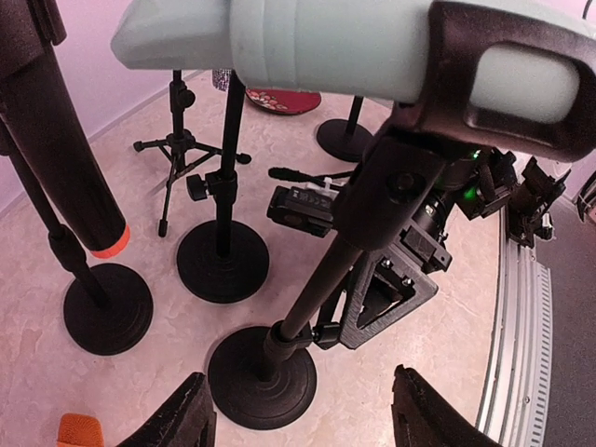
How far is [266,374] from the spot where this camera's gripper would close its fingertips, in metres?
0.215

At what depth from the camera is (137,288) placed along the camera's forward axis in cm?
33.5

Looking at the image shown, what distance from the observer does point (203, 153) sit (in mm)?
493

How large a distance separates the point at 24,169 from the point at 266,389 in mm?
280

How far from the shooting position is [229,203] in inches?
11.84

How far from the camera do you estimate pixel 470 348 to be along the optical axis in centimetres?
37.9

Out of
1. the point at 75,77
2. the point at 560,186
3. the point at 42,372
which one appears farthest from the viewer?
the point at 560,186

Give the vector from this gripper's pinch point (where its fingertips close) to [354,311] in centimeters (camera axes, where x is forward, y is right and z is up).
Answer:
(12.8, 3.7, -1.0)

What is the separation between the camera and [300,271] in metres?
0.408

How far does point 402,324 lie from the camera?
0.387 m

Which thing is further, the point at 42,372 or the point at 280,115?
the point at 280,115

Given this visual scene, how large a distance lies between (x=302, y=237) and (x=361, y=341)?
0.767 ft

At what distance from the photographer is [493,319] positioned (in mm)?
414

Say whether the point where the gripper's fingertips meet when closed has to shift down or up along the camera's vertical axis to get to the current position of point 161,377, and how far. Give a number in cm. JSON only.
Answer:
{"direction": "down", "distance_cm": 10.7}

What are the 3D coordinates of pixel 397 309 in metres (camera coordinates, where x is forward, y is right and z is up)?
(0.224, 0.070, -0.061)

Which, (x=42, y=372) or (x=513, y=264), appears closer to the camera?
(x=42, y=372)

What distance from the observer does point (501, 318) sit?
41.8cm

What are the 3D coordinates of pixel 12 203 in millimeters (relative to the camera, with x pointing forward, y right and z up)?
(369, -439, 32)

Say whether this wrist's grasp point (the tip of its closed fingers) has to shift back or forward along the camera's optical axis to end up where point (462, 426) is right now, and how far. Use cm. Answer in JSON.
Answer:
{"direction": "back", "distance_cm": 3.6}

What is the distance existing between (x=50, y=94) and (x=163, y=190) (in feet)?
1.136

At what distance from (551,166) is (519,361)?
0.348 metres

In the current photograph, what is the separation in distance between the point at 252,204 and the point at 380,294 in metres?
0.266

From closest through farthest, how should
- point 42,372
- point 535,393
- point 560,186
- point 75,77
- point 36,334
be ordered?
point 42,372 < point 36,334 < point 535,393 < point 75,77 < point 560,186

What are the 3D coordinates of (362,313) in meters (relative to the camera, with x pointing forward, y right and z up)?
(0.232, 0.046, -0.065)

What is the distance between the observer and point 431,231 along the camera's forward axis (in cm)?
26.6

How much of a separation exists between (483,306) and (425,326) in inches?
4.64

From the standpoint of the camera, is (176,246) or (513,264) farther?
(513,264)
